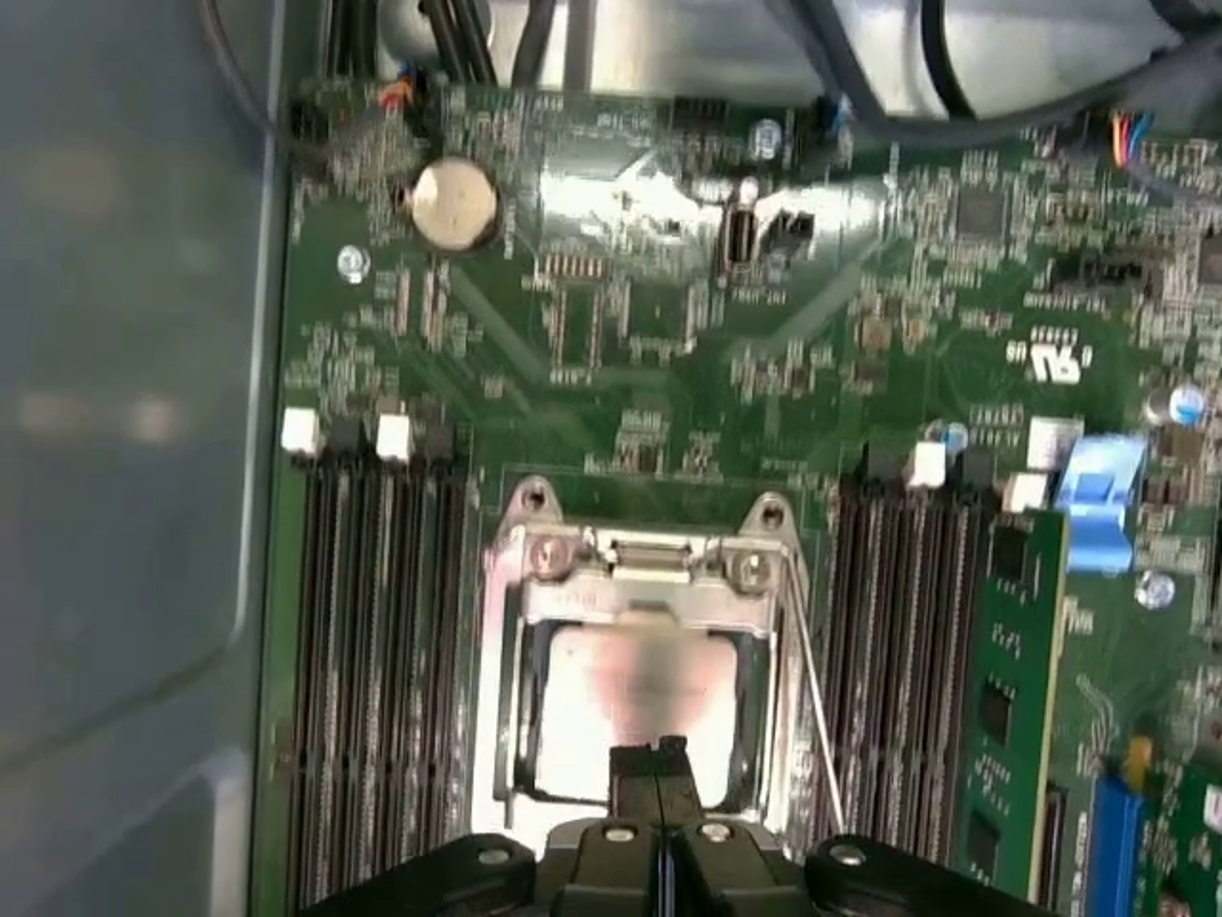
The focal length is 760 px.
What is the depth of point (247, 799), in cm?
18.1
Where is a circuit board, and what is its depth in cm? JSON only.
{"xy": [655, 354], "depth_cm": 17.8}
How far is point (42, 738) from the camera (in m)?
0.114
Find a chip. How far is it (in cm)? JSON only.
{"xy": [982, 205], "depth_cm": 17.7}
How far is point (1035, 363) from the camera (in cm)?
17.7
